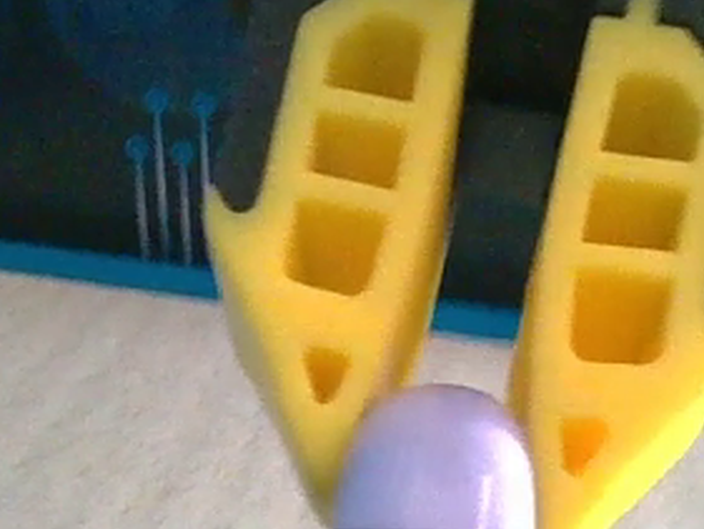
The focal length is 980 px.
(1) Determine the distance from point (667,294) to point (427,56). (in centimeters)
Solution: ~3.9 centimeters
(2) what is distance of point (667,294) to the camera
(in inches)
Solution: ~4.2 inches
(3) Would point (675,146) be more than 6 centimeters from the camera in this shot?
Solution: Yes
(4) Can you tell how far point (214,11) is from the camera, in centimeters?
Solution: ~70.1 centimeters
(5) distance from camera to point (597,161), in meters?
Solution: ~0.110 meters
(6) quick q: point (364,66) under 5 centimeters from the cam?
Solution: No
